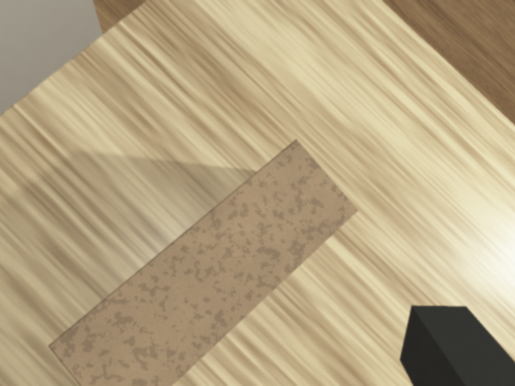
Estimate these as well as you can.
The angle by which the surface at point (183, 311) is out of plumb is 90°.
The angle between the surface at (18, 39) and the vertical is 0°.
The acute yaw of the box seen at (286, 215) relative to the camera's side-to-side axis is 42°.
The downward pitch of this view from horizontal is 73°.
